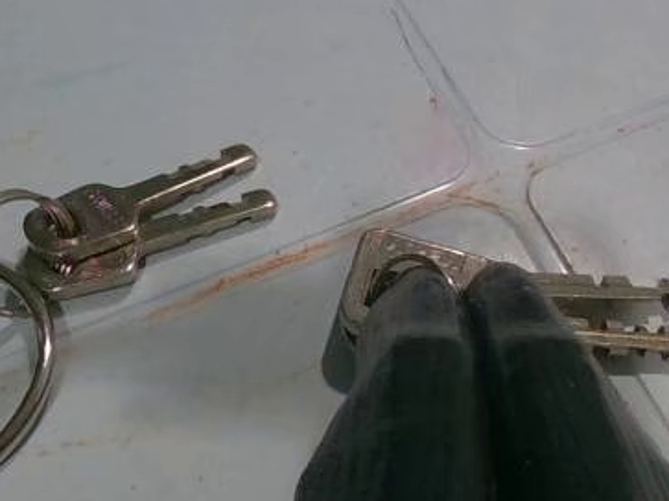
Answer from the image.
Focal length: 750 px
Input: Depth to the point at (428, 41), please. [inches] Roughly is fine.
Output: 6 in
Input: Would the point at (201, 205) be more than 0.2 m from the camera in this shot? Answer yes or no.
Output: no
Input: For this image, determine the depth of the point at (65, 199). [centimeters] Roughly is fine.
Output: 14 cm
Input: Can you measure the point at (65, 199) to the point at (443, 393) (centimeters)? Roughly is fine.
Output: 9 cm
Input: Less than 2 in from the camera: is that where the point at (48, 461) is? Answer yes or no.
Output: no
